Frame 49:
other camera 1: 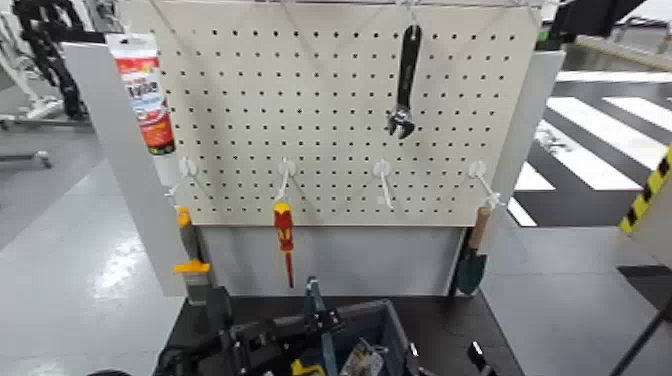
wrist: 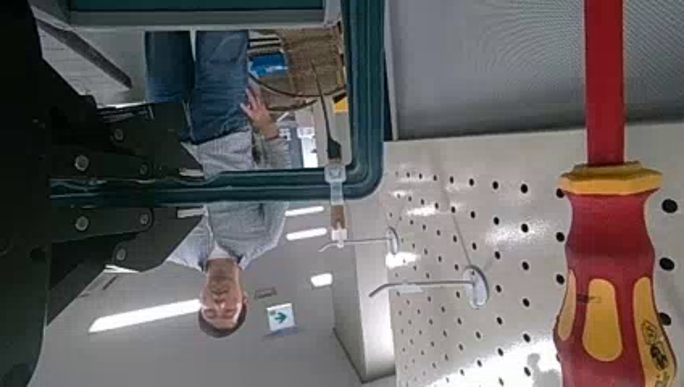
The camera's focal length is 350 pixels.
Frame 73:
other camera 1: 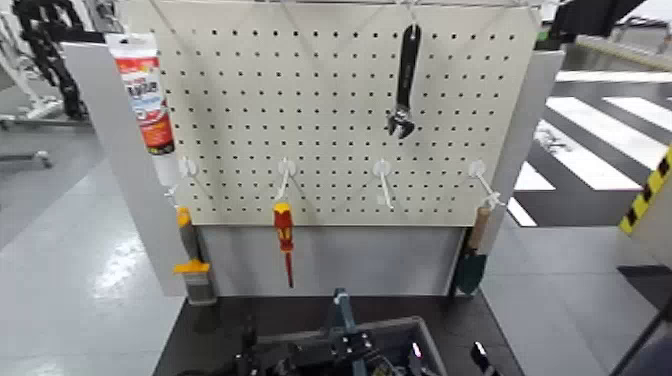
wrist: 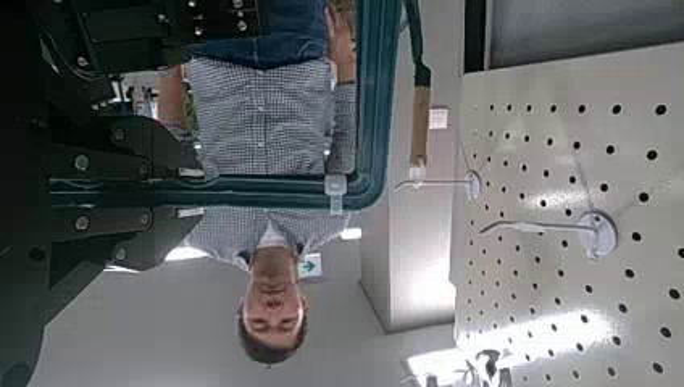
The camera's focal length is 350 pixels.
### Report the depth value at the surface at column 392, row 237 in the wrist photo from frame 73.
About 229 cm.

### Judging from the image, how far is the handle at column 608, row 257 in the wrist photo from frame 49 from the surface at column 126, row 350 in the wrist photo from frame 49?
About 347 cm.

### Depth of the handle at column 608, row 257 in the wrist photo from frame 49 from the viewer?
About 11 cm.

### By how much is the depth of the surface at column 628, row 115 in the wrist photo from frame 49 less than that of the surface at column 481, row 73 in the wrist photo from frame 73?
20 cm.

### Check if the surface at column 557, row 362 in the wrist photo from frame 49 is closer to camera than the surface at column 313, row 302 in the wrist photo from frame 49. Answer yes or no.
Yes.

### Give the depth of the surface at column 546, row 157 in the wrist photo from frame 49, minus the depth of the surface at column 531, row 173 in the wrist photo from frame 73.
-11 cm.

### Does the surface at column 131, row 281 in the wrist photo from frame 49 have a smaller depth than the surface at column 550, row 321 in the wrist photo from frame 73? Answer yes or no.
No.

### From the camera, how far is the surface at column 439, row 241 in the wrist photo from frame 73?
About 234 cm.

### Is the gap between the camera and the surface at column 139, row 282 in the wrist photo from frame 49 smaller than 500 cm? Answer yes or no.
Yes.

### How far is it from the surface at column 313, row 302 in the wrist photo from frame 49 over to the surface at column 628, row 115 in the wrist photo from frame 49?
About 320 cm.

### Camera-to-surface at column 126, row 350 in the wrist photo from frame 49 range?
About 279 cm.

